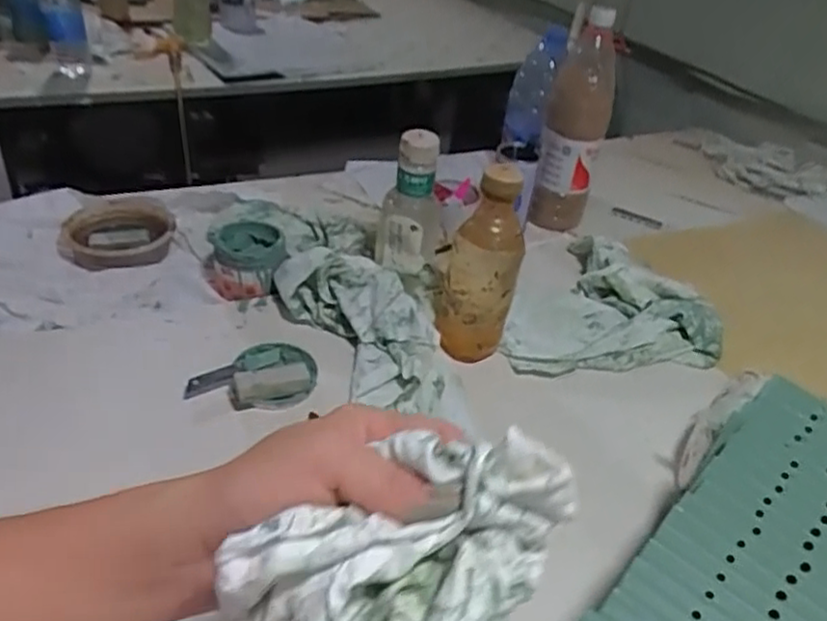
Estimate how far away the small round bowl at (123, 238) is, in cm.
85.0
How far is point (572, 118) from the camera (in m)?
0.919
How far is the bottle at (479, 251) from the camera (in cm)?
69.8
